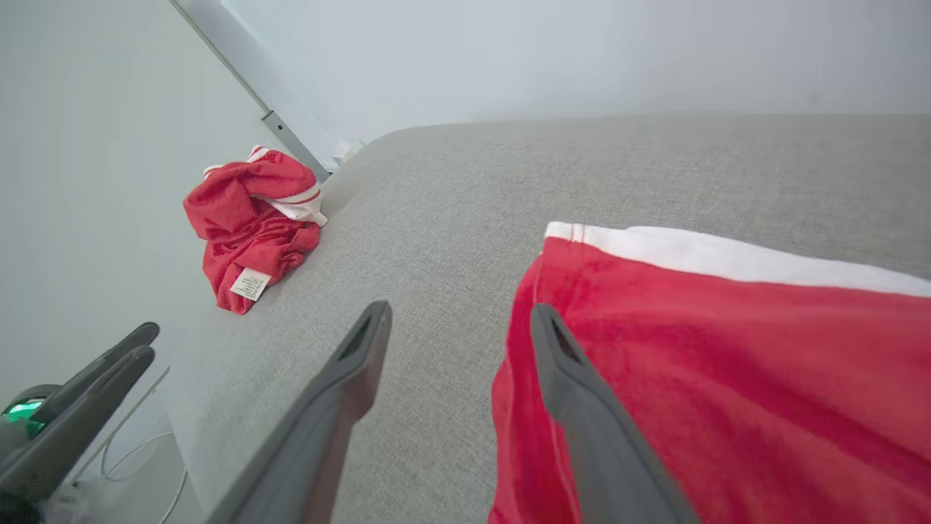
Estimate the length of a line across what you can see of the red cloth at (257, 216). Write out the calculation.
Physical size ≈ 12.4 cm
Endpoints: (240, 162), (277, 280)
Size in the image = √((277 - 240)² + (280 - 162)²) = 124 px
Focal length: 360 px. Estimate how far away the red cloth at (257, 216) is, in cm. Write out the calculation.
Distance from the camera = focal length · physical size / size in the image = 360 · 12.4 / 124 = 36.0 cm
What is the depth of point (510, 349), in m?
0.19
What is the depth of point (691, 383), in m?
0.15
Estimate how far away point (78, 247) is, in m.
0.68
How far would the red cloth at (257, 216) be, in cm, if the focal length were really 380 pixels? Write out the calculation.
Distance from the camera = focal length · physical size / size in the image = 380 · 12.4 / 124 = 38.0 cm
